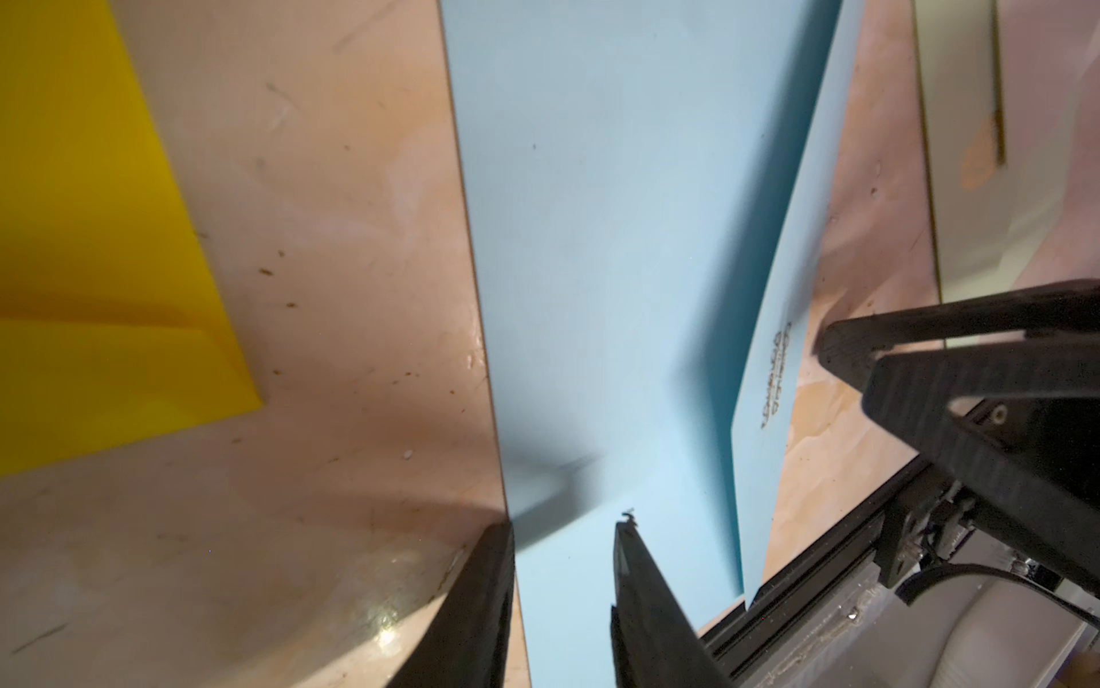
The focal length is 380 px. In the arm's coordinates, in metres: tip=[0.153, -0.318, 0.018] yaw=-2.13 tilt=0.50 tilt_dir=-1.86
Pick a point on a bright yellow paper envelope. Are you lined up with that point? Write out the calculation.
Bright yellow paper envelope: pixel (124, 366)
Where the gripper would land: (539, 521)
Offset right in the picture: about -0.064 m
Offset up in the picture: about 0.058 m
Picture right, in the arm's axes = (cos(yaw), sin(yaw)) = (cos(-2.13), sin(-2.13)) = (-0.531, -0.848)
Picture up, in the arm's axes = (-sin(yaw), cos(yaw)) = (0.848, -0.531)
Move = offset right * picture right + offset up * picture up = -0.064 * (-0.531, -0.848) + 0.058 * (0.848, -0.531) = (0.083, 0.023) m
Goal = tip + move = (0.153, -0.318) + (0.083, 0.023) = (0.236, -0.295) m
Length of the move = sqrt(0.083^2 + 0.023^2) = 0.086 m
Lined up (within 0.02 m)? 0.086 >= 0.02, so no
